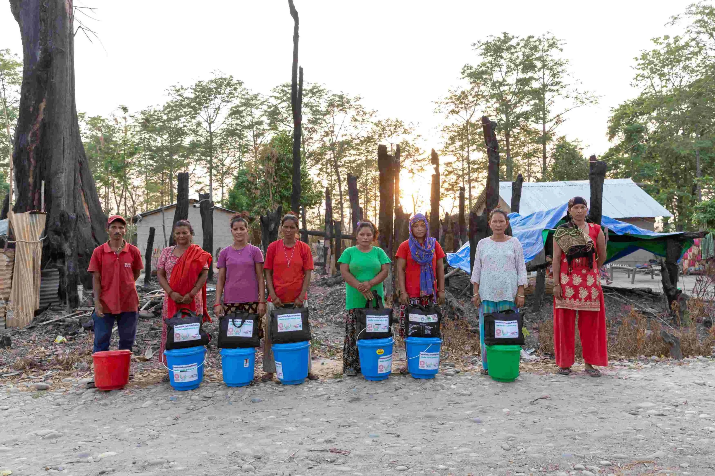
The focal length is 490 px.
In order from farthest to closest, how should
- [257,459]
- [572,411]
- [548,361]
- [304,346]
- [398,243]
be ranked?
[398,243], [548,361], [304,346], [572,411], [257,459]

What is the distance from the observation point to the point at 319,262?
1934cm

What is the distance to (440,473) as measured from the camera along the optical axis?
289 cm

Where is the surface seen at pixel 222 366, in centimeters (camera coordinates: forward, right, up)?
(514, -143, -136)

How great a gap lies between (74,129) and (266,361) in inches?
299

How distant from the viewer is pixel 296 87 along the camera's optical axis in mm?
12828

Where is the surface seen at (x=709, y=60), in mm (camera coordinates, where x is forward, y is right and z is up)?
(27844, 20159, 10188)

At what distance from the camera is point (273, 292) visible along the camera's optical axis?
4.77 m

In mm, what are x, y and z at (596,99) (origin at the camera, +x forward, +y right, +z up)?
(29000, 14222, 8264)

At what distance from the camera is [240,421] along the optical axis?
3.81 metres

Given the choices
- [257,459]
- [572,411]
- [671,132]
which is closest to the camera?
[257,459]

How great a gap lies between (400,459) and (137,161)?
110ft

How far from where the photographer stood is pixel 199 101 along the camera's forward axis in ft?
111

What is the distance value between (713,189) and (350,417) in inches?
994

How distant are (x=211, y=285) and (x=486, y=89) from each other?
23.1 m

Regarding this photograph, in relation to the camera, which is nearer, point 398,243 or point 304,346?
point 304,346

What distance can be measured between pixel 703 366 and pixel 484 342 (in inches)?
107

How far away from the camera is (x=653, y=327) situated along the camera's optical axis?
21.3ft

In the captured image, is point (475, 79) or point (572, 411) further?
point (475, 79)

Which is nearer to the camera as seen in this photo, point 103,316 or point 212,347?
point 103,316

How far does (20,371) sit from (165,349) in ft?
7.49

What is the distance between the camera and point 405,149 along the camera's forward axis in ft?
104

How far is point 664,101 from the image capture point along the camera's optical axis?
28188 mm
